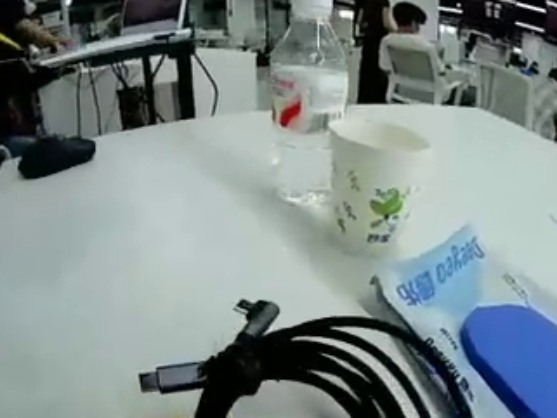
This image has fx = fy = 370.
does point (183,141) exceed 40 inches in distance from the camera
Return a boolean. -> false
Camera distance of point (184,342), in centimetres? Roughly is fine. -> 17 centimetres
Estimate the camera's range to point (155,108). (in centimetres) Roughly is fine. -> 157 centimetres
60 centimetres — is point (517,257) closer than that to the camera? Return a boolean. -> true
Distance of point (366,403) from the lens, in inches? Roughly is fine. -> 5 inches
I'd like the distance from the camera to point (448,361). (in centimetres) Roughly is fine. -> 16 centimetres
